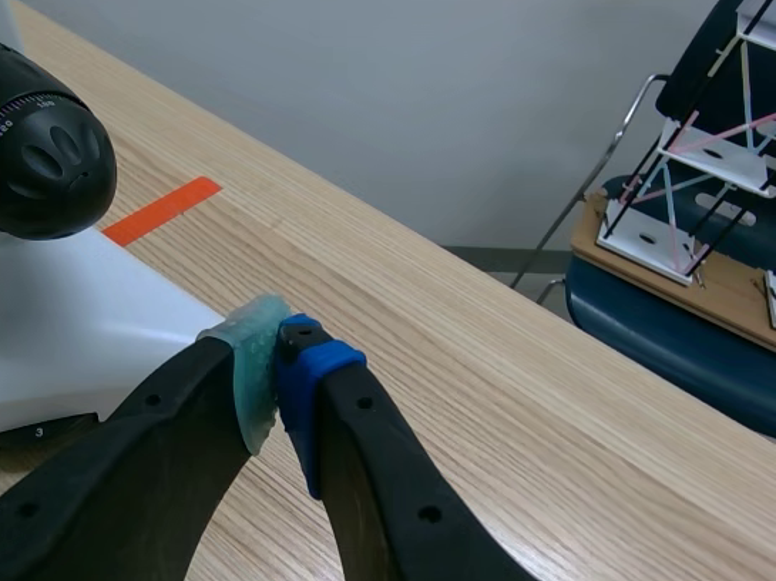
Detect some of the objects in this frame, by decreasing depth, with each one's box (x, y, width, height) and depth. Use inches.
brown wooden board: [571, 194, 205, 156], 38.2 in
dark blue chair: [565, 258, 211, 179], 34.8 in
orange tape strip: [103, 177, 118, 69], 13.8 in

